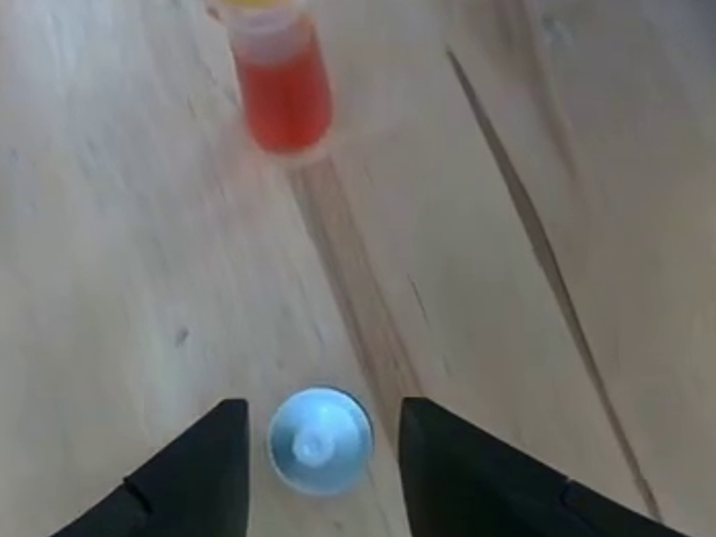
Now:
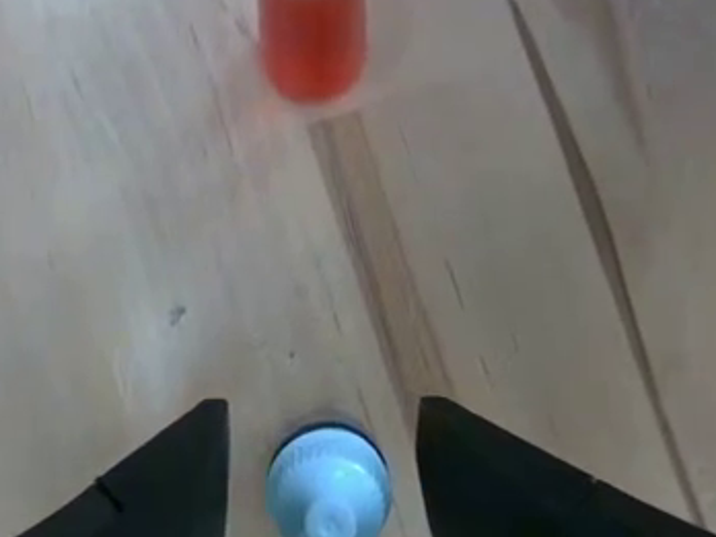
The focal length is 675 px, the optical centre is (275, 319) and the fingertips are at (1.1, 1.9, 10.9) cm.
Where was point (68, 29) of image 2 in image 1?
[84, 103]
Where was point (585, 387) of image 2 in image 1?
[537, 381]
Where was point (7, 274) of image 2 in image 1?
[37, 308]
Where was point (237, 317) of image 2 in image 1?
[233, 336]
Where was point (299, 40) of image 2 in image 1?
[273, 103]
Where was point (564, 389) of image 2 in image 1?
[519, 383]
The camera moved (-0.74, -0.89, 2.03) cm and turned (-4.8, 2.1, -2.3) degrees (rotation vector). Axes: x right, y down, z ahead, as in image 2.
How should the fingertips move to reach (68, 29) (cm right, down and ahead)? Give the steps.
Match in image 1: (84, 103)
Lens distortion: small
Without the rotation = (84, 103) rotated by (4.8, -2.1, 2.3) degrees = (61, 28)
Parallax in x = 61 − 68 = -7 px, too small to triangulate
Depth by eye ≈ 13.2 cm
Right of the camera = (x − centre x) × depth ÷ focal length = (68 − 275) × 13.2 ÷ 675 = -4.0 cm
Down from the camera = (y − centre y) × depth ÷ focal length = (29 − 319) × 13.2 ÷ 675 = -5.7 cm
Offset = (right, down, depth) − fingertips = (-4.0, -5.7, 13.2) − (1.1, 1.9, 10.9) = (-5.1, -7.6, 2.3) cm
Would the fingertips close on that exact spot? no
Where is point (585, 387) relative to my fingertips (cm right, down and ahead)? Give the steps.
Match in image 1: (537, 381)
Lens distortion: small
Without the rotation = (537, 381) rotated by (4.8, -2.1, 2.3) degrees = (506, 334)
Parallax in x = 506 − 585 = -79 px
Pixels from centre = 506 − 275 = 231 px
Depth = (focal length × move right − pixels from centre × move ahead) ÷ parallax = (675 × (-0.74) − 231 × 2.03) ÷ (-79) = (-499.5 − 468.93) ÷ (-79) = -968.43 ÷ (-79) = 12.3 cm
Right of the camera = (x − centre x) × depth ÷ focal length = (585 − 275) × 12.3 ÷ 675 = 5.6 cm
Down from the camera = (y − centre y) × depth ÷ focal length = (387 − 319) × 12.3 ÷ 675 = 1.2 cm
Offset = (right, down, depth) − fingertips = (5.6, 1.2, 12.3) − (1.1, 1.9, 10.9) = (4.5, -0.7, 1.4) cm
Would the fingertips close on that exact spot? no
